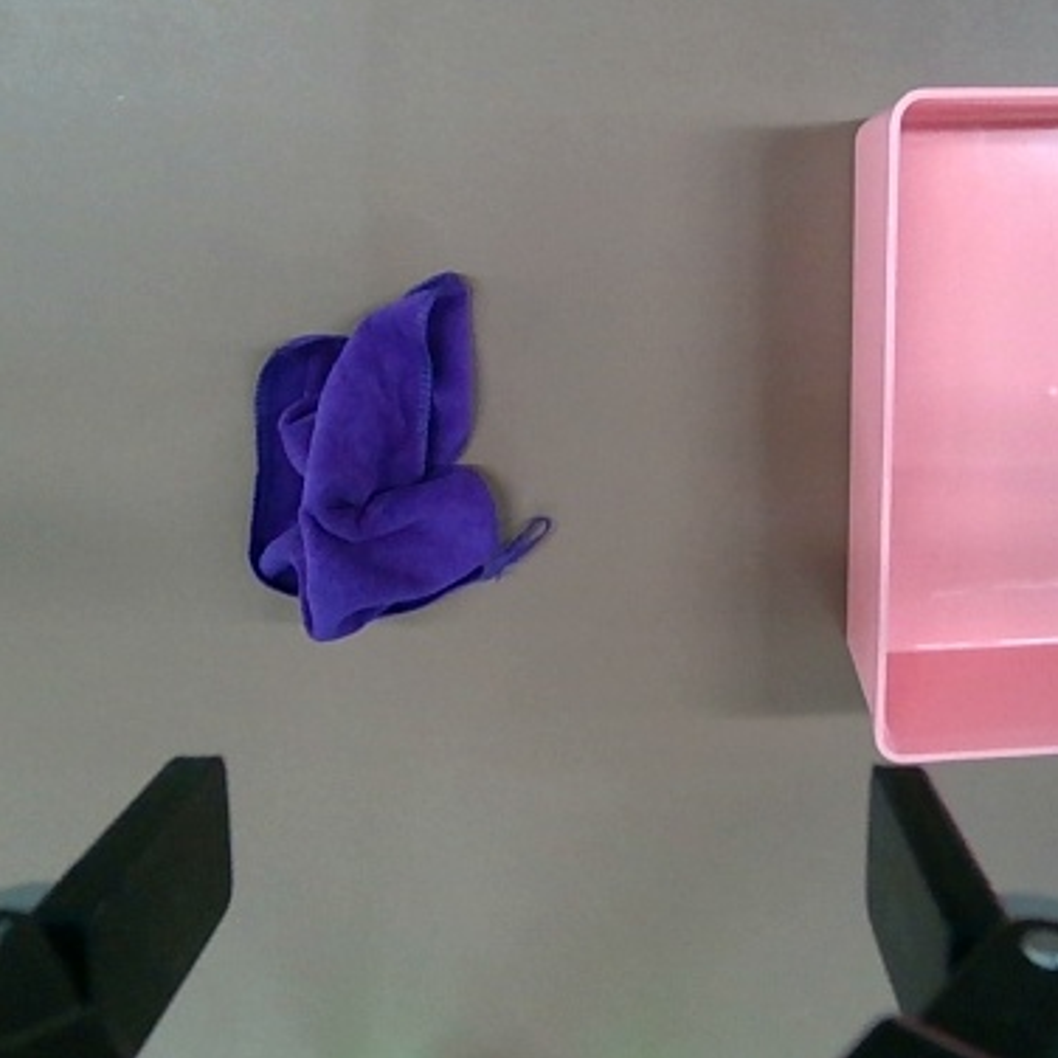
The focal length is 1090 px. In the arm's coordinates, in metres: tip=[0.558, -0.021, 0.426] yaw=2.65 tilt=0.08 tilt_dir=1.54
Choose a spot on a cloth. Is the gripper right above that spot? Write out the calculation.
Cloth: at (372, 524)
Where the gripper would land: (575, 353)
Error right in the image ≈ -0.102 m
Error up in the image ≈ -0.076 m
Image right, in the arm's axes = (cos(yaw), sin(yaw)) = (cos(2.65), sin(2.65)) = (-0.882, 0.472)
Image up, in the arm's axes = (-sin(yaw), cos(yaw)) = (-0.472, -0.882)
Move = error right · image right + error up · image up = -0.102 · (-0.882, 0.472) + (-0.076) · (-0.472, -0.882) = (0.126, 0.019) m
Goal = tip + move = (0.558, -0.021) + (0.126, 0.019) = (0.684, -0.002) m
Length of the move = √(0.126² + 0.019²) = 0.127 m
Lined up (within 0.02 m)? 0.127 ≥ 0.02, so no
